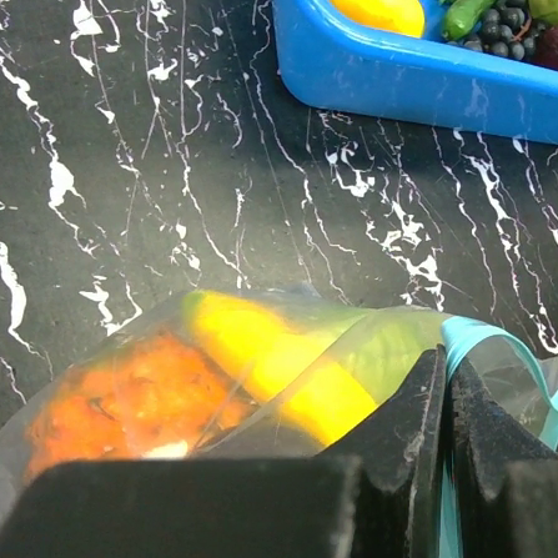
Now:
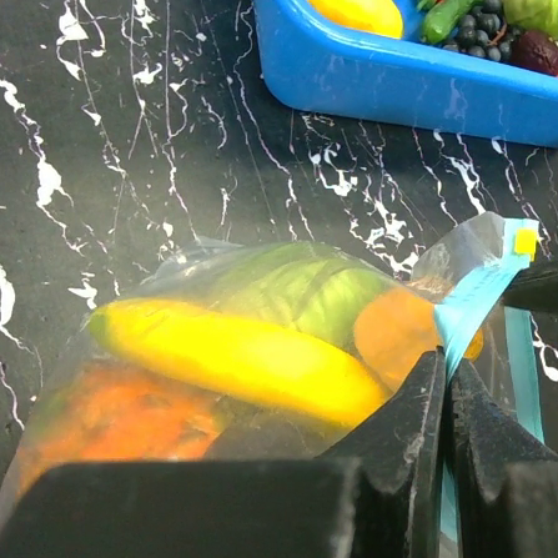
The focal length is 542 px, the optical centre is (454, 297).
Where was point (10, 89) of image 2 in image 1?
[23, 86]
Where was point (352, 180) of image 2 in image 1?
[369, 180]
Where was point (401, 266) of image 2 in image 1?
[417, 270]
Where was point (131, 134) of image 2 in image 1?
[145, 132]
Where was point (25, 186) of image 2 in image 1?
[37, 186]
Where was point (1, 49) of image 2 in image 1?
[14, 44]
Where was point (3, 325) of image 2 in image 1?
[13, 329]
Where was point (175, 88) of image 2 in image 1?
[190, 84]
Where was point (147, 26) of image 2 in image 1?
[163, 20]
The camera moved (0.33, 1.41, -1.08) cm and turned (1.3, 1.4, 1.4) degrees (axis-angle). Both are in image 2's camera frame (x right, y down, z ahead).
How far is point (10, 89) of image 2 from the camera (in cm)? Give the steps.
In image 1: (23, 86)
Lens distortion: too large to triangulate
Depth by eye ≈ 31.9 cm
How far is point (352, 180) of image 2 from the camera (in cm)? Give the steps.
In image 1: (369, 180)
Lens distortion: small
With the camera's turn undone = (369, 180) rotated by (-1.3, -1.4, -1.4) degrees = (353, 195)
Parallax in y = 195 − 180 = 15 px
Pixels from centre = 195 − 297 = -102 px
Depth = (focal length × move down − pixels from centre × move ahead) / parallax = (542 × 1.41 − (-102) × (-1.08)) / 15 = (764.22 − 110.16) / 15 = 654.06 / 15 = 43.6 cm
